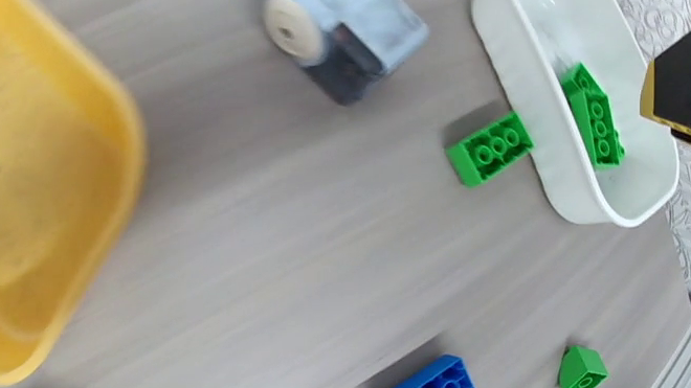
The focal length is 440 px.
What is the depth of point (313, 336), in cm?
25.3
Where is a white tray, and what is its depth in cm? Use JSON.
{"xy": [547, 15], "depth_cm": 38.8}
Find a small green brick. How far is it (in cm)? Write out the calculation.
Location: (491, 149)
Opposite edges: (479, 130), (502, 170)
Size in pixels = sqrt((502 - 479)**2 + (170 - 130)**2) = 46 px
True size ~ 3.3 cm
Depth = focal length * true size / size in pixels = 440 * 3.3 / 46 = 31.6 cm
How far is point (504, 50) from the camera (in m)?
0.310
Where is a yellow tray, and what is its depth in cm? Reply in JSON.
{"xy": [49, 154], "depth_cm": 19.3}
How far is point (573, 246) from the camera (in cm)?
35.8
